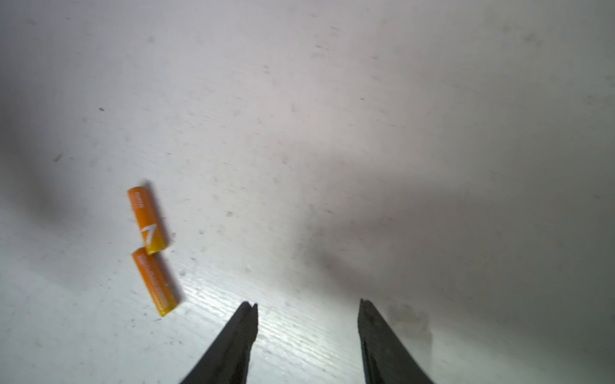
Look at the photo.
For this photo, is point x=468, y=332 or point x=198, y=92 closer to the camera? Reply in plain English.
Point x=468, y=332 is closest.
Estimate the camera's range to the batteries @ x=148, y=219. (Unit: centimeters) Round it. Reply in plain English.
That's 14 cm.
What distance separates point x=502, y=213 from the camera (centimeters)? Round it. Reply in plain English.
I'd say 13 cm.
Taking depth into account, what's the distance between the batteries @ x=148, y=219 and point x=502, y=213 (centimeters)? Round it. Reply in plain English.
roughly 22 cm
Does point x=279, y=208 sit beyond the 6 cm mark from the camera?
yes
Depth reading at point x=105, y=251 (centimeters)? Round it. Reply in plain English.
Its depth is about 15 cm.
Need depth of point x=292, y=206 from the camera. (Unit: centimeters) Round it. Reply in plain English.
14 cm, roughly.
Compute the depth of point x=552, y=167 in camera coordinates. (Unit: centimeters) Round it. Reply in plain English.
13 cm or so.
